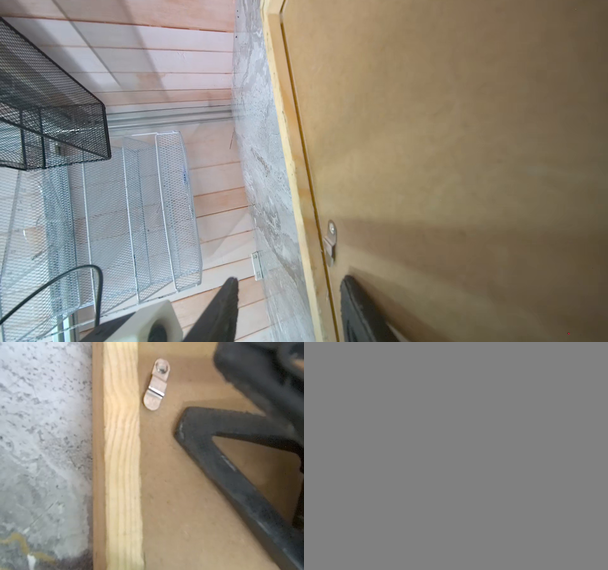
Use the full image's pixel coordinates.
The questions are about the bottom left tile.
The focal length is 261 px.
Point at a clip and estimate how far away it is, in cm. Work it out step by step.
Position in the image: (157, 384)
Edge pixels: (149, 409), (165, 360)
Size in the image = sqrt((165 - 149)^2 + (409 - 360)^2) = 52 px
Actual size ≈ 2.3 cm
Depth = focal length * actual size / size in the image = 261 * 2.3 / 52 = 11.5 cm
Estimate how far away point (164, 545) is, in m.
0.108
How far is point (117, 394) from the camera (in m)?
0.097
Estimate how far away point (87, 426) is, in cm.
11.2
